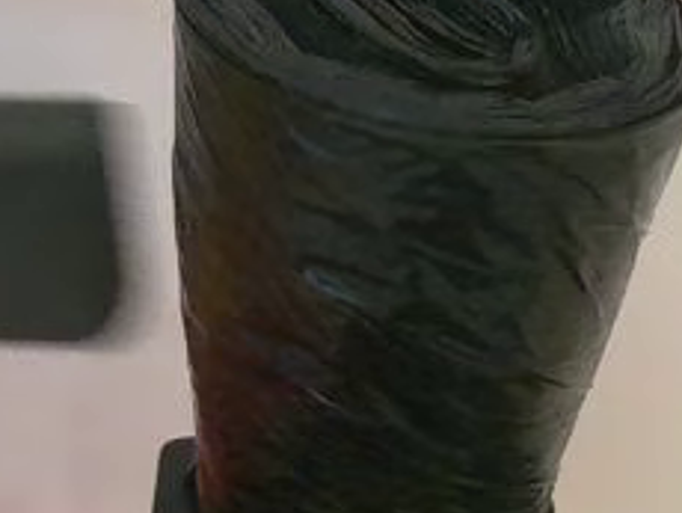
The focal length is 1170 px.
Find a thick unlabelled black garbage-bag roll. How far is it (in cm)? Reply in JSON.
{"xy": [395, 140], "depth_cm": 8.6}
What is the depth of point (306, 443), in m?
0.113
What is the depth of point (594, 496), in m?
0.262
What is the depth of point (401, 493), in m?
0.115
